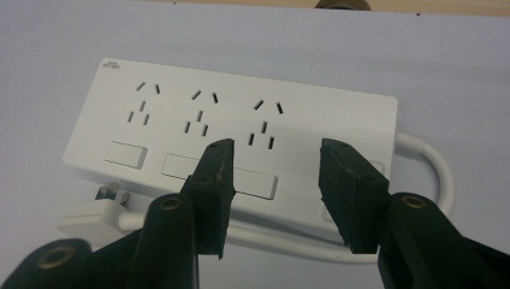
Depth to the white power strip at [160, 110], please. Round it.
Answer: ~18 cm
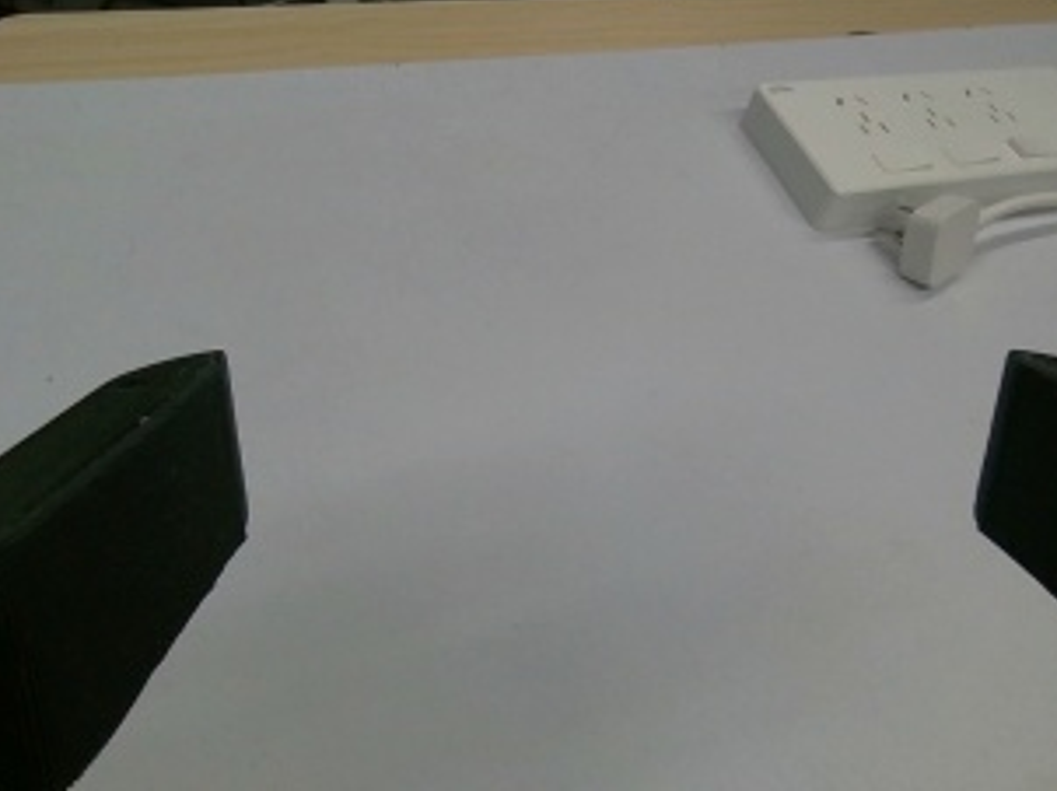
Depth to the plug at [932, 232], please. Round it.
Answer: ~34 cm
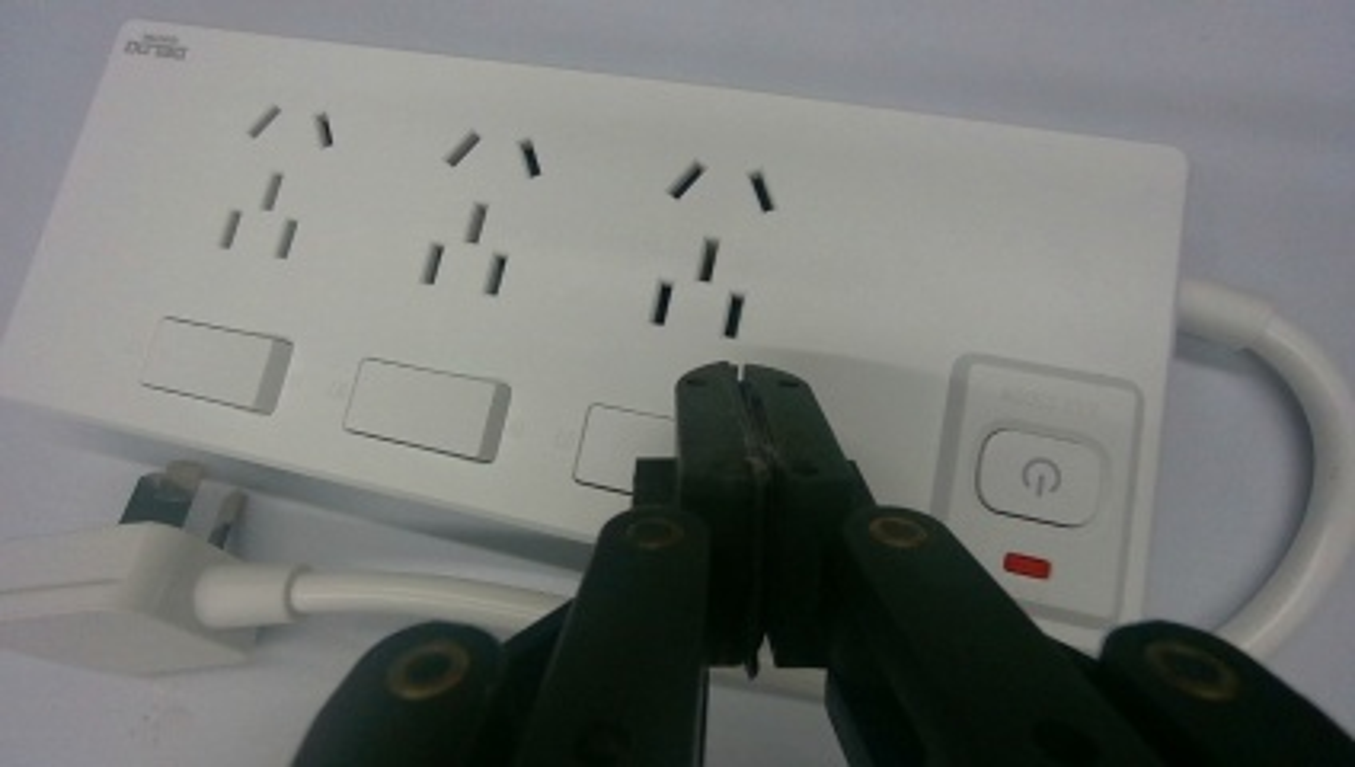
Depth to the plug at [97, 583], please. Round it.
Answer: ~11 cm
